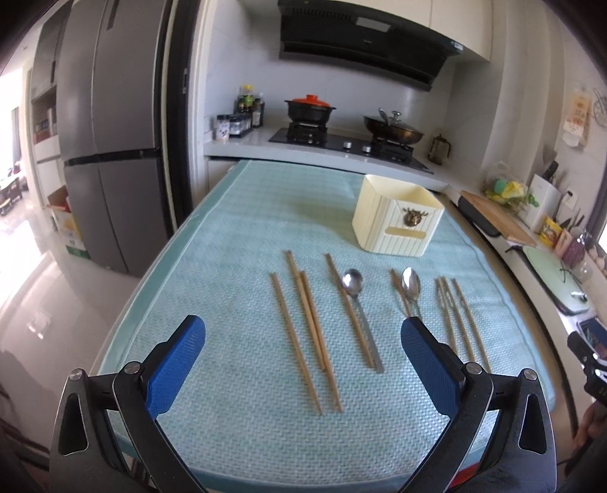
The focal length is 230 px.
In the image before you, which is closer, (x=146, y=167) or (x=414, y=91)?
(x=146, y=167)

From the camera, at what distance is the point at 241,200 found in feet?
1.857

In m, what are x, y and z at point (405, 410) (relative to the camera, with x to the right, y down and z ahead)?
(0.125, 0.191, 0.213)

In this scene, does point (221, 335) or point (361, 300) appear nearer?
point (221, 335)

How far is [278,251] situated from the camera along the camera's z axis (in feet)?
1.404

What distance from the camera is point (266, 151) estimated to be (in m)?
0.809

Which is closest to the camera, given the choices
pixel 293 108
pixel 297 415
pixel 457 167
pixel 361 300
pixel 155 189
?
pixel 297 415

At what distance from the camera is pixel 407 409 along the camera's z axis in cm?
21.4

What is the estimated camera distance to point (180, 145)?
72.6cm

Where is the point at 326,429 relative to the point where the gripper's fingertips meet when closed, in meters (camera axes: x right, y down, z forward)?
(0.026, 0.154, 0.064)

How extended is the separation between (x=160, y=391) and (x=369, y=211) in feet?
1.415

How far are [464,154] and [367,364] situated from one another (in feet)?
4.077

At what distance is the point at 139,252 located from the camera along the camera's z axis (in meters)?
1.059

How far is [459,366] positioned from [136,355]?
0.322m

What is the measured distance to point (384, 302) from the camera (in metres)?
0.356

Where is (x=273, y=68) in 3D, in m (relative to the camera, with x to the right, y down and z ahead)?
(-0.160, -1.035, 1.023)

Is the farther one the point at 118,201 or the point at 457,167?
the point at 457,167

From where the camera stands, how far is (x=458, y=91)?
91.5 cm

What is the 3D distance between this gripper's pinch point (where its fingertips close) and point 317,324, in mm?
191

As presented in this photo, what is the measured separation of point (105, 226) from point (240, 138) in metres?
0.917

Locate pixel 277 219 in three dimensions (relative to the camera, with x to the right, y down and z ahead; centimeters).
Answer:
(-5.2, -7.0, 51.3)

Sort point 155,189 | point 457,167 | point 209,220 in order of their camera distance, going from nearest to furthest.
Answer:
point 209,220 → point 155,189 → point 457,167

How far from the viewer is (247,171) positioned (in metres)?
0.726

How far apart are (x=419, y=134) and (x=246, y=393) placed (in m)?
1.167

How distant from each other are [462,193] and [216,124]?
1.033 metres

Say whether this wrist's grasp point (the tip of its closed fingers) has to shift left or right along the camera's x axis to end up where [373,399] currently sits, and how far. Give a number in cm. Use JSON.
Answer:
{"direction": "right", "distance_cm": 8.4}

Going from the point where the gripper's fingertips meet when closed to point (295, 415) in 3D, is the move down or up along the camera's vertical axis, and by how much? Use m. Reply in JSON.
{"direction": "down", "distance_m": 0.141}
